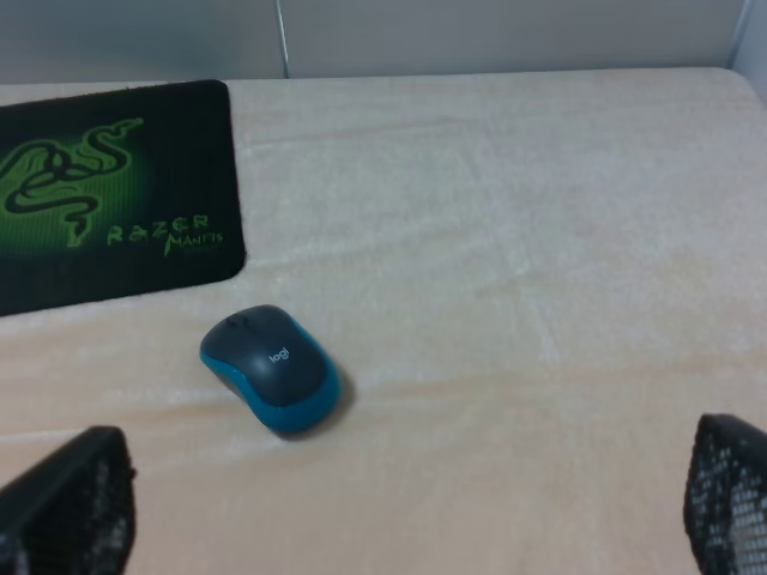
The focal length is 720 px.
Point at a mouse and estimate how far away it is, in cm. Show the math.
Pixel: (259, 350)
Edge pixels: (242, 399), (308, 334)
Apparent size = √((308 − 242)² + (399 − 334)²) = 93 px
Actual size ≈ 5.1 cm
Depth = focal length × actual size ÷ apparent size = 720 × 5.1 ÷ 93 = 39.5 cm
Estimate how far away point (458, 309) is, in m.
0.464
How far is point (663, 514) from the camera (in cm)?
36.7
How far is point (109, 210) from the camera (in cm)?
54.0
